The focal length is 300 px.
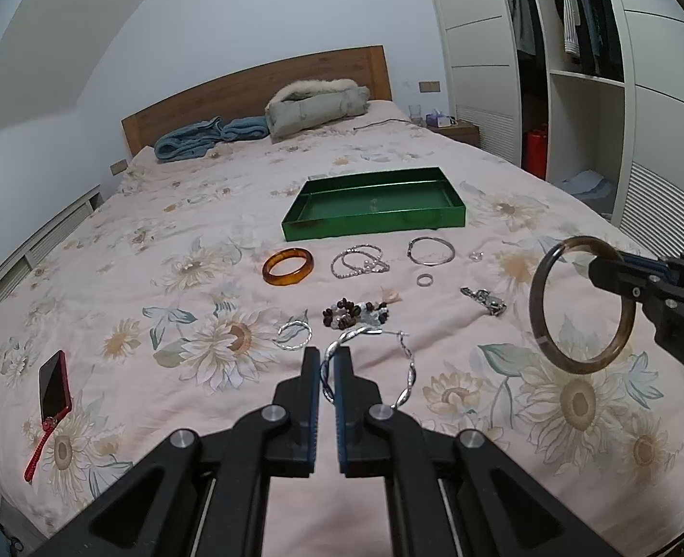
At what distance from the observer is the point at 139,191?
4.090ft

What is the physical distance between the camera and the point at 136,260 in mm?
552

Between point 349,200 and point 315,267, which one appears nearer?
point 315,267

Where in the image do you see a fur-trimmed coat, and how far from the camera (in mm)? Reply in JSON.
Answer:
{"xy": [317, 108], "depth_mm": 1298}

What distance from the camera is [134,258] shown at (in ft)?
1.853

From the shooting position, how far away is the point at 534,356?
240 mm

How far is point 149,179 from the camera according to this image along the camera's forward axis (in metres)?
1.317

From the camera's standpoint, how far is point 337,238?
471mm

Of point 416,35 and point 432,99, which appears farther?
point 432,99

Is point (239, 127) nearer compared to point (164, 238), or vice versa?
point (164, 238)

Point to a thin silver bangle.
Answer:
[430, 250]

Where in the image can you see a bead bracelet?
(356,313)

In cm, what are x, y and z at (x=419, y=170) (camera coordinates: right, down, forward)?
(17.1, -23.5, 60.4)

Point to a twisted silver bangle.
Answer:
(411, 372)

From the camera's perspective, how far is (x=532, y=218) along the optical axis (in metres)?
0.423

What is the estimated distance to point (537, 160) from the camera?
4.234 feet

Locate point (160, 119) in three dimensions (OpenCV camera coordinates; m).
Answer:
(-1.222, -1.088, 1.526)

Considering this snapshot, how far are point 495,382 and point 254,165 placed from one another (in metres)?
1.064

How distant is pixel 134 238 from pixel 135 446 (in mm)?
669

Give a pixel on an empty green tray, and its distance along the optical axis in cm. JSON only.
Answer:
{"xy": [447, 219], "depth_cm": 44.1}

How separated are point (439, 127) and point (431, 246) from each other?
156.4cm

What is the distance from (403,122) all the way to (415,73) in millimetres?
787

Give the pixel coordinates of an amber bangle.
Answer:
(303, 275)
